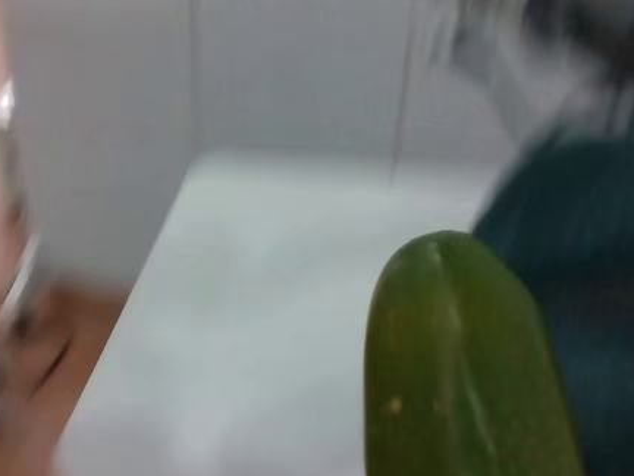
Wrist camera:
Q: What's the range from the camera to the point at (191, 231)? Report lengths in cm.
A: 62.8
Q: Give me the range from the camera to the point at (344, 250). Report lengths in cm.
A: 61.5
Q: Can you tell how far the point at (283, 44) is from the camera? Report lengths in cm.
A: 123.3
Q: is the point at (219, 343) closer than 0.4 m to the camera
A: nope
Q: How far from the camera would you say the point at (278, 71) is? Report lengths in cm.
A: 125.3
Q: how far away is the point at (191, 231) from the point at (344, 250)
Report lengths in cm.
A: 11.0
